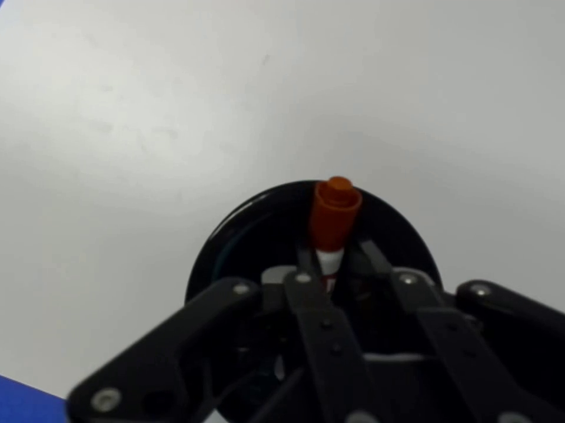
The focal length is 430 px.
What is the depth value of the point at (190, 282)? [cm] The depth is 17 centimeters.
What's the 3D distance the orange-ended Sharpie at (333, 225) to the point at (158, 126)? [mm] About 150 millimeters.
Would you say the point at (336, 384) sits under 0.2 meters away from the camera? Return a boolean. True
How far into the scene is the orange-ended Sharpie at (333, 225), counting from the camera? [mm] 157 millimeters, roughly.
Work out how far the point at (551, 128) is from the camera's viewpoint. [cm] Maybe 31 centimeters.
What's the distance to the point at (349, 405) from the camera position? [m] Roughly 0.07 meters from the viewpoint.
